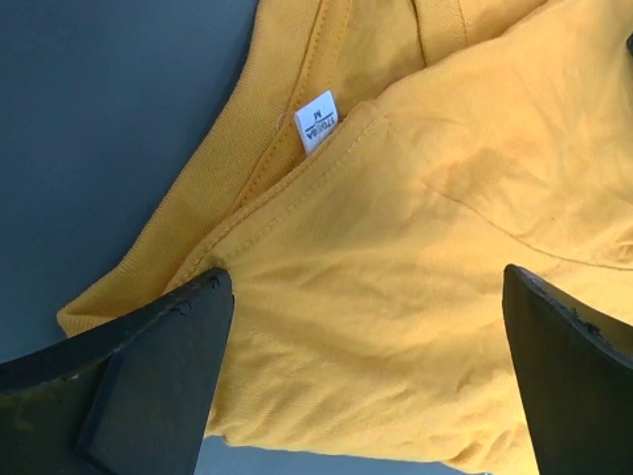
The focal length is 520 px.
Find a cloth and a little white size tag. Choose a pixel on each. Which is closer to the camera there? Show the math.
Cloth: pixel (465, 21), depth ≈ 18.6 cm
Little white size tag: pixel (318, 119), depth ≈ 15.7 cm
Comparison: 15.7 < 18.6
Answer: little white size tag
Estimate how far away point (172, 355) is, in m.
0.107
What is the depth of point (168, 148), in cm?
13.9
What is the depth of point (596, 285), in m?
0.267
